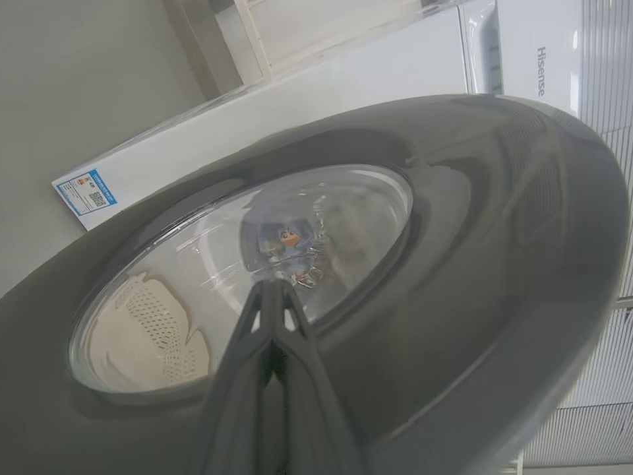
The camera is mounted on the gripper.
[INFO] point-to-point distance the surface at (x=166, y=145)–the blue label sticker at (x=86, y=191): 7 in.
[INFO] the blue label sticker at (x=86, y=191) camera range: 20 in.
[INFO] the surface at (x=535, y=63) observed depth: 16 in.
